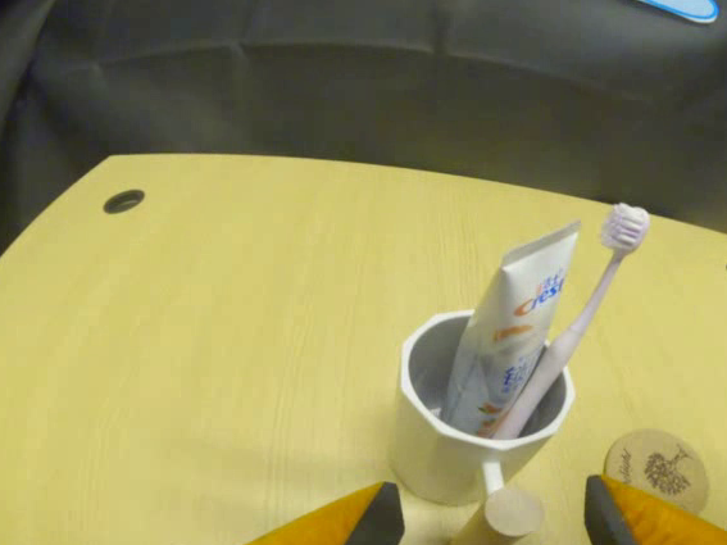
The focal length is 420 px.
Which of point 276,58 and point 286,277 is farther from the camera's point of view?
point 276,58

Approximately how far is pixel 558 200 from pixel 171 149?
666 mm

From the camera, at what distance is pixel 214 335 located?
12.63 inches

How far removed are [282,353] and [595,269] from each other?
1.202 ft

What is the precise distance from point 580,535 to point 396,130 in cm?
58.1

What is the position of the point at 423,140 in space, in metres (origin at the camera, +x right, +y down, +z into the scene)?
(0.077, -0.220, 0.571)

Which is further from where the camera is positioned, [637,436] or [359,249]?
[359,249]

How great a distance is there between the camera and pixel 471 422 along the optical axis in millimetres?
202

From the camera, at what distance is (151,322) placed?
32.6 cm

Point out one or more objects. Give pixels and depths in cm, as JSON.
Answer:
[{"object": "cup", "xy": [458, 444], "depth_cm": 15.8}, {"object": "desktop", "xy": [191, 348], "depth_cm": 30.9}]

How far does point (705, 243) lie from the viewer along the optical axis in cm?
51.5

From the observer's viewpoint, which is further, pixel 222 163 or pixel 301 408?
pixel 222 163

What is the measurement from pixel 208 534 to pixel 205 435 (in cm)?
7.8

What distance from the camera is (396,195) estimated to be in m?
0.520

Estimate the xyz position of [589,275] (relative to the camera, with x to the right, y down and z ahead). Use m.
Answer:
(0.257, 0.000, 0.420)

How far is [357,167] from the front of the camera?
0.578m

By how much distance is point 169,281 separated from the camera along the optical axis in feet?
1.204

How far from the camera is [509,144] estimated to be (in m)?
0.546
